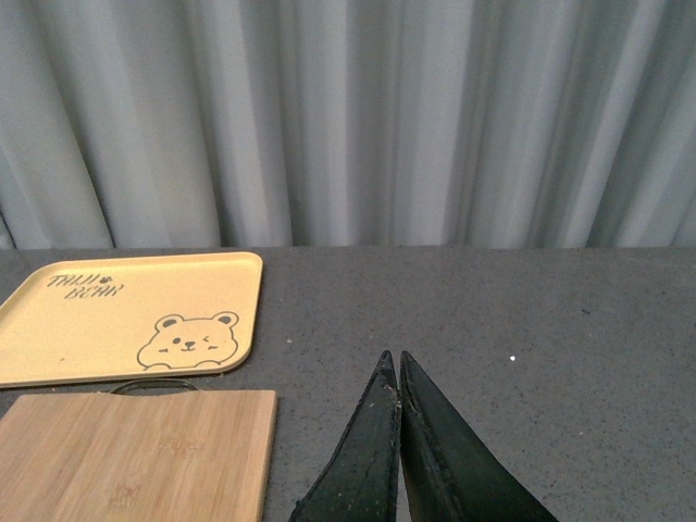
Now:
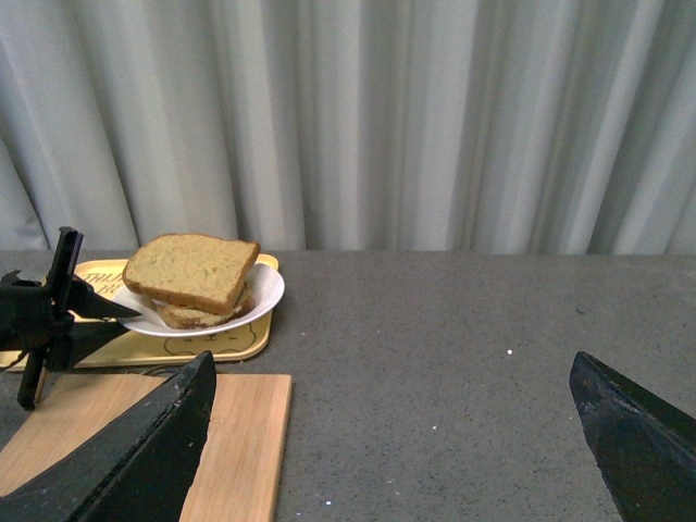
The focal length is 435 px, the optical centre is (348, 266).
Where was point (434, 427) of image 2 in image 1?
hidden
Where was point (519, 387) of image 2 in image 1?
[524, 399]
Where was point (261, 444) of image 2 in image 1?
[241, 474]
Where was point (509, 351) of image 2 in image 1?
[512, 358]
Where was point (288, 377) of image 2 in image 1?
[272, 393]
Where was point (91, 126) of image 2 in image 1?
[53, 115]
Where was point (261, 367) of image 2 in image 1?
[243, 380]
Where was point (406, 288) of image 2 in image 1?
[400, 288]
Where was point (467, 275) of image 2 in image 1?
[464, 272]
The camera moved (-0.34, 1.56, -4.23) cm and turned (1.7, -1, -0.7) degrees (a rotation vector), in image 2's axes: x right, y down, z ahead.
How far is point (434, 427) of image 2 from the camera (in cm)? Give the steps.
In image 1: hidden, so can't triangulate
Depth by eye ≈ 40.2 cm
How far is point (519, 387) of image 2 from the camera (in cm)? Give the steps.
In image 1: (524, 399)
Lens distortion: small
With the camera's turn undone = (524, 399) rotated by (-1.7, 1, 0.7) degrees = (533, 417)
Shift in y = 417 − 387 = 30 px
Pixels from centre = 417 − 266 = 151 px
Depth = (focal length × move down − pixels from centre × move ahead) / shift = (435 × 1.56 − 151 × (-4.23)) / 30 = (678.6 − (-638.73)) / 30 = 1317.33 / 30 = 43.9 cm
